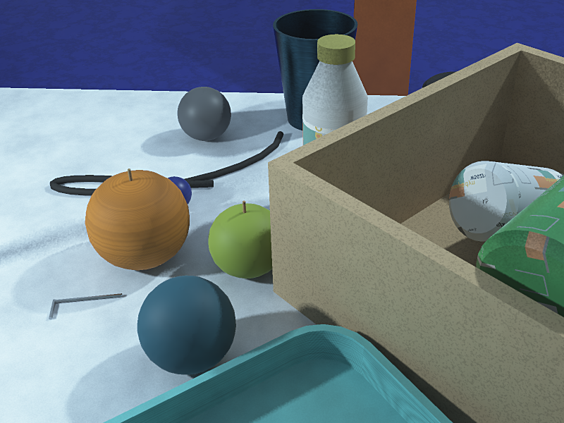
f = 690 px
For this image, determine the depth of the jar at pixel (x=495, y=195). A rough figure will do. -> Approximately 50 cm.
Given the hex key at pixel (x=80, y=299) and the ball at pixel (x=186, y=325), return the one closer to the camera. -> The ball is nearer.
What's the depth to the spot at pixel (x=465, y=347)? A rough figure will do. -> I'd estimate 39 cm.
